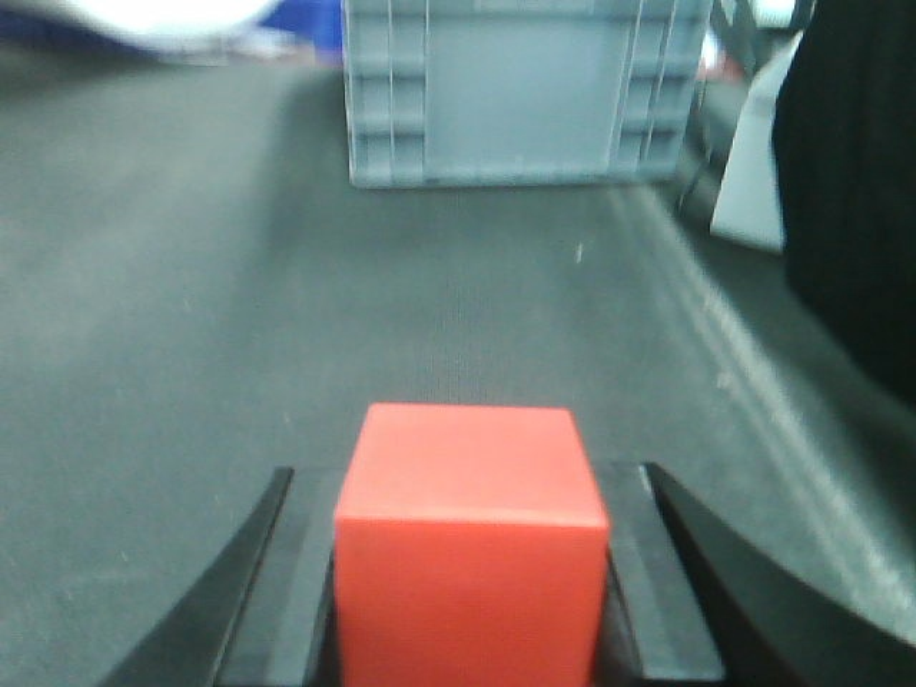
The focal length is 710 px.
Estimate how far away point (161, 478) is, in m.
0.420
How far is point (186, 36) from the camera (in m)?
1.145
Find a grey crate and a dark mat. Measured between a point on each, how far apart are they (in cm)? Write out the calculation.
Grey crate: pixel (523, 93), depth ≈ 76.9 cm
Dark mat: pixel (188, 359), depth ≈ 52.0 cm
Difference in the image plane ≈ 38.3 cm
Depth difference = 76.9 - 52.0 = 24.9 cm
Straight-line distance = √(difference in the image plane² + depth difference²) = √(38.3² + 24.9²) = 45.7 cm
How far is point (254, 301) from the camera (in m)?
0.592
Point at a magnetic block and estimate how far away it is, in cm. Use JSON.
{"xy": [471, 574], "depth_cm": 9.2}
